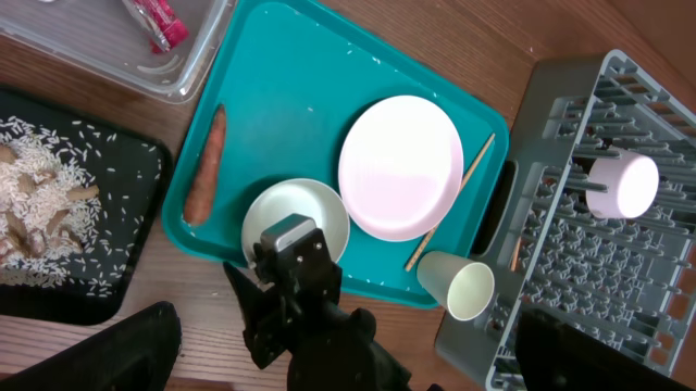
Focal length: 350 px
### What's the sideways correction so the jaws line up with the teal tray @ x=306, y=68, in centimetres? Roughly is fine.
To line the gripper up with the teal tray @ x=306, y=68, it needs to move 5 centimetres left.

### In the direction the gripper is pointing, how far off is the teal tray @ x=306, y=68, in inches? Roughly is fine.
The approach-axis offset between the TCP and the teal tray @ x=306, y=68 is 14 inches.

